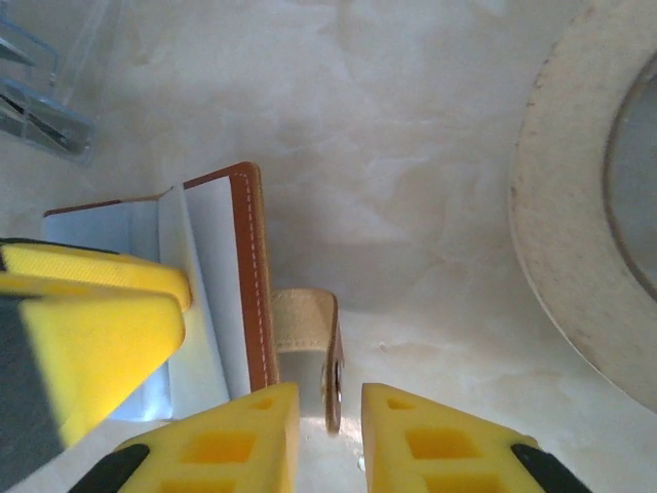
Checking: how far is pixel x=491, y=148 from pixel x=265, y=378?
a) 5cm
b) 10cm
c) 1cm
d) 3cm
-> b
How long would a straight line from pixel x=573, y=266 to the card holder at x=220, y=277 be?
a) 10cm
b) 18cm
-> a
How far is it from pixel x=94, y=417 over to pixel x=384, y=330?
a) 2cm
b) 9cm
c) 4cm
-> b
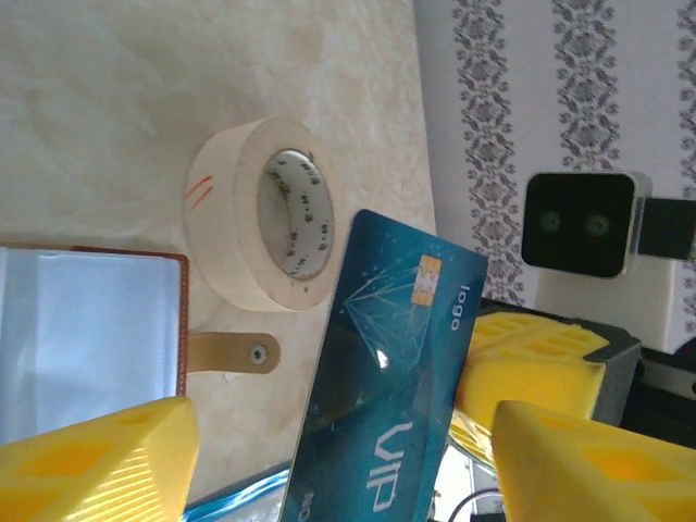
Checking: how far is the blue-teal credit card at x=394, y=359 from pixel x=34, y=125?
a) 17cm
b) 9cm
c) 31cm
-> a
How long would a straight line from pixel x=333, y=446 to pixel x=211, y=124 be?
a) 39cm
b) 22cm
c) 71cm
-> b
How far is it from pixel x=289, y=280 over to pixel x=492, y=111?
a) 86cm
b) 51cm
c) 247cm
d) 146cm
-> b
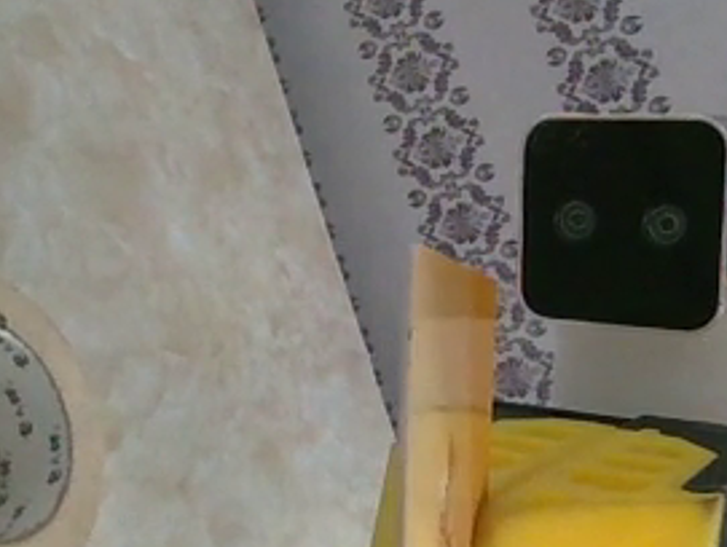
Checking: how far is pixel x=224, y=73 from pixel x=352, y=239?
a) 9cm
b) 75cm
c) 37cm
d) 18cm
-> d
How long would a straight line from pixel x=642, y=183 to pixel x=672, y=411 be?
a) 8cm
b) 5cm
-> b
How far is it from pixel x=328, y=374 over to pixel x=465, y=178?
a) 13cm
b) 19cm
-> b
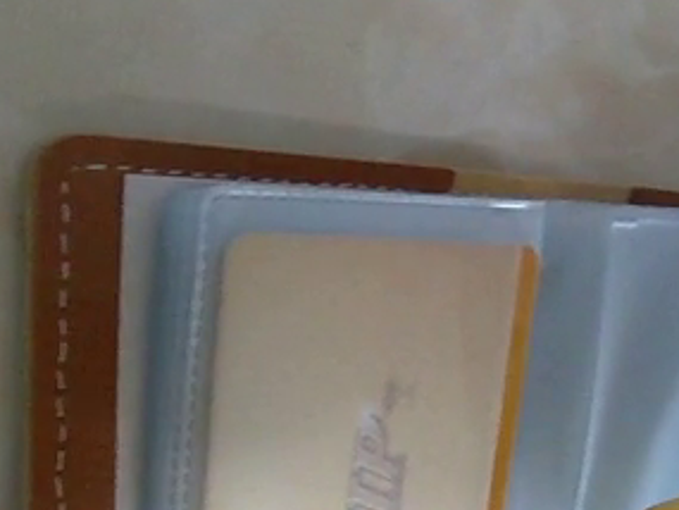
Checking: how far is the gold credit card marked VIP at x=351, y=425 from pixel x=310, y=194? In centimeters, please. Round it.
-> 3cm
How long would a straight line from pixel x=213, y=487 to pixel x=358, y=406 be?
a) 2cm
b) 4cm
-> a
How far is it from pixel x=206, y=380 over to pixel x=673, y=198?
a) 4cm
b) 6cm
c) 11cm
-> c
